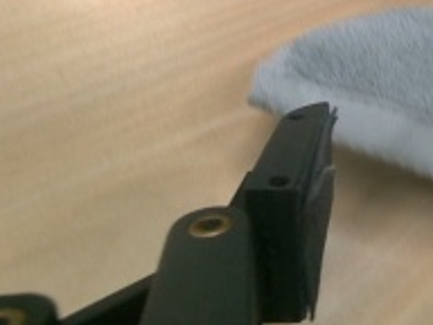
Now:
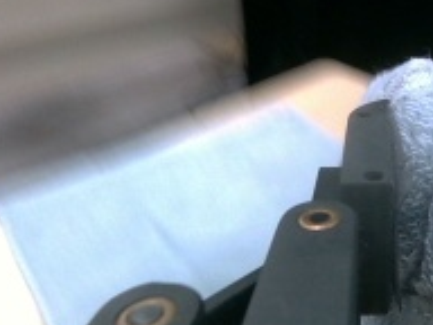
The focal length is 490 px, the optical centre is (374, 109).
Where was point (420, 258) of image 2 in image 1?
moved
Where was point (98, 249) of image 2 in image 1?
out of view
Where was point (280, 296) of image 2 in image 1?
on the gripper
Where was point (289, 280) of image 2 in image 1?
on the gripper
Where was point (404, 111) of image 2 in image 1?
moved
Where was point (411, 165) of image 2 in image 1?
moved
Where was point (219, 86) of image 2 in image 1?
out of view
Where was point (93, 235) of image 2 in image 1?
out of view
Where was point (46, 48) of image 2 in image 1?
out of view
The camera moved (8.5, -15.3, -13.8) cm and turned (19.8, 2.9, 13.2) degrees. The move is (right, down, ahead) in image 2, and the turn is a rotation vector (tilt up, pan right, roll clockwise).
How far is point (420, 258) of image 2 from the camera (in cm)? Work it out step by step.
In image 1: it moved, so can't triangulate
Depth ≈ 9.1 cm
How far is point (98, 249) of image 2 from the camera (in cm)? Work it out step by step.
In image 1: out of view, so can't triangulate
Depth ≈ 41.9 cm
